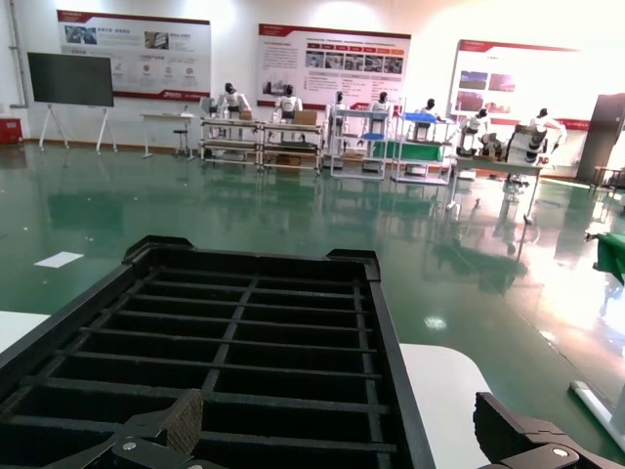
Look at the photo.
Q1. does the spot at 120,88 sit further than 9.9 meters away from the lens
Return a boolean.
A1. false

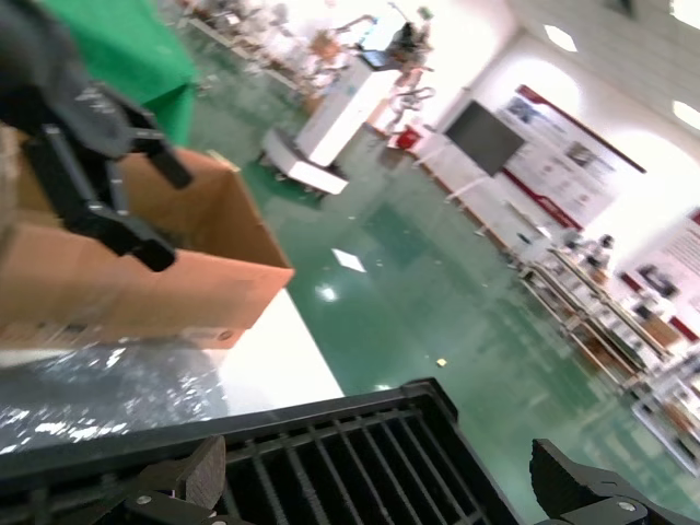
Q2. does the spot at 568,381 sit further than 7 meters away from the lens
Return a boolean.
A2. false

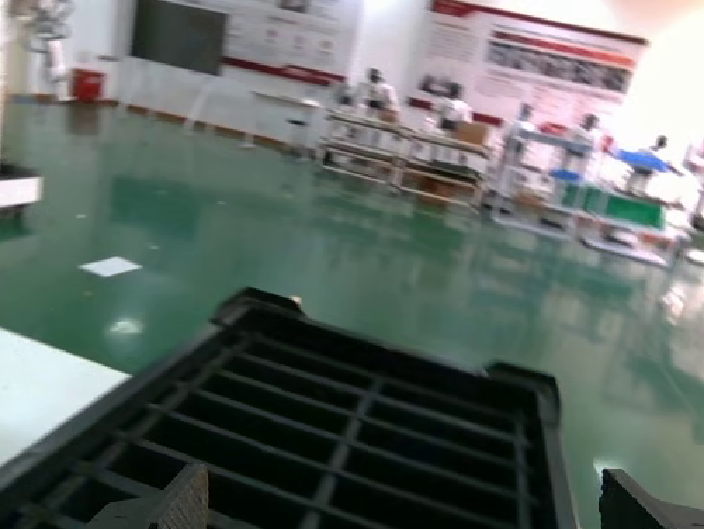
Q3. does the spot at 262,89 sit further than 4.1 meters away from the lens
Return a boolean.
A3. true

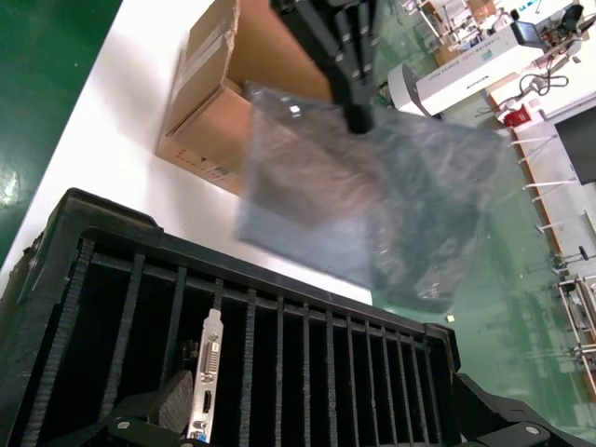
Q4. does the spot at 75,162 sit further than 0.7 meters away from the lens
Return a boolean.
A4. false

